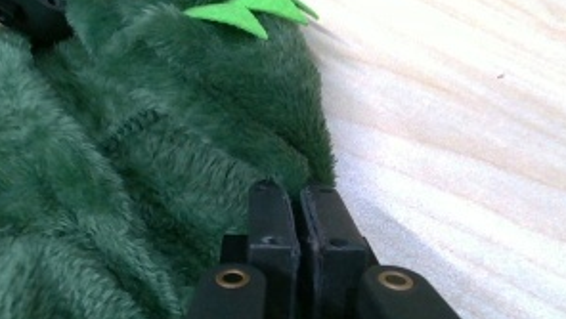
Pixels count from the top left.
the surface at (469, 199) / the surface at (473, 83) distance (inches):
1.6
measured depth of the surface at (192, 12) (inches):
3.5
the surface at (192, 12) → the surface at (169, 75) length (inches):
0.6
